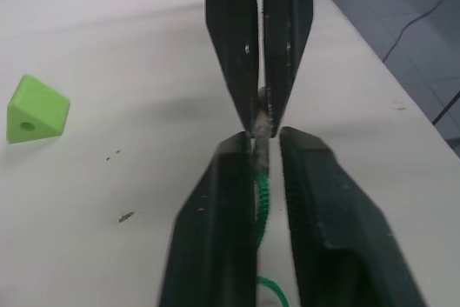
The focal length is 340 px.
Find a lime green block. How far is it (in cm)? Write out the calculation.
Position in the image: (36, 109)
Edge pixels: (7, 109), (69, 109)
Size in the image = 69 - 7 = 62 px
Real size: about 3.5 cm
Distance = focal length * real size / size in the image = 340 * 3.5 / 62 = 19.2 cm
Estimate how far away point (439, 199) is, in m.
0.151
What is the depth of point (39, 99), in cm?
20.0
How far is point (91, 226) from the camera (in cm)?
15.9
